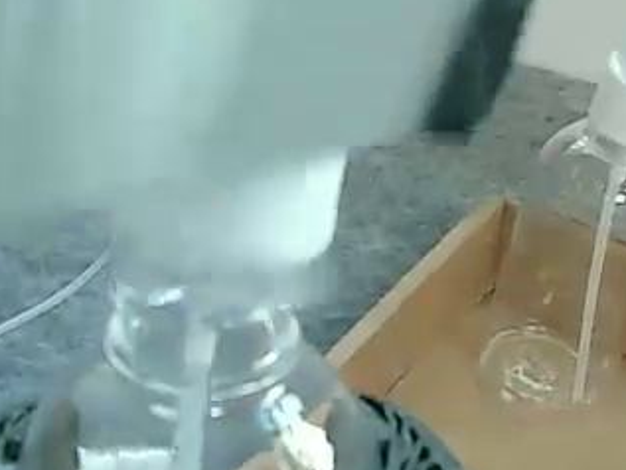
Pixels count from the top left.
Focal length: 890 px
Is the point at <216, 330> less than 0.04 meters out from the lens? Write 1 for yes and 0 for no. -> 0
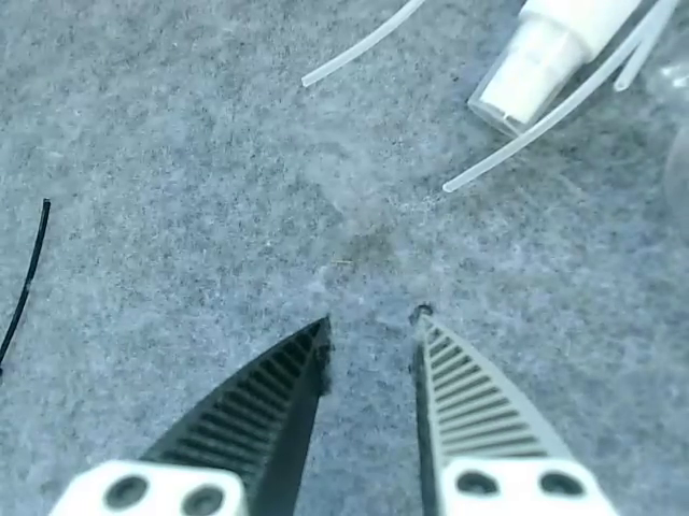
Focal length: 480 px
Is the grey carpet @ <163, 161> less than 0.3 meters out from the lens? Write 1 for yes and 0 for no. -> 1
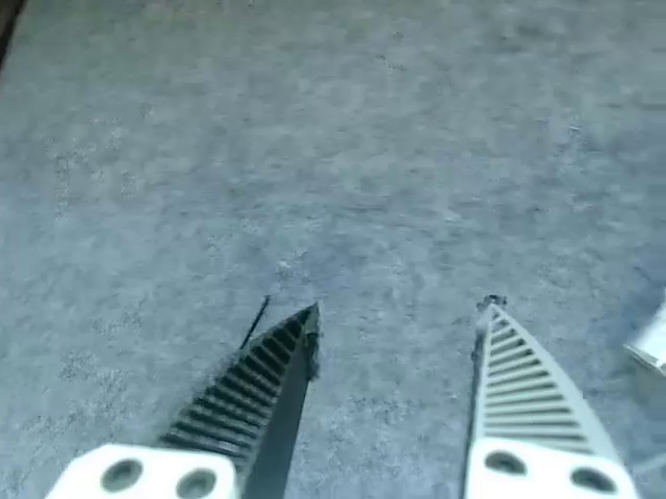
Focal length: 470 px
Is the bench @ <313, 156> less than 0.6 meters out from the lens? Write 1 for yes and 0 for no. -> 1
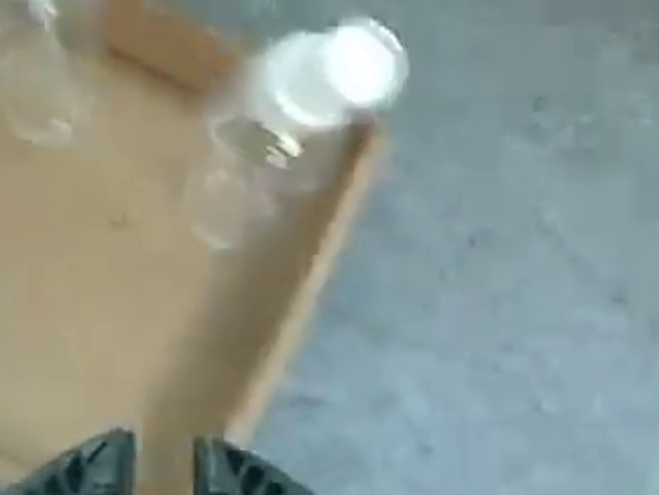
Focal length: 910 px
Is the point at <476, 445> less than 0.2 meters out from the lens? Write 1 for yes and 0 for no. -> 0
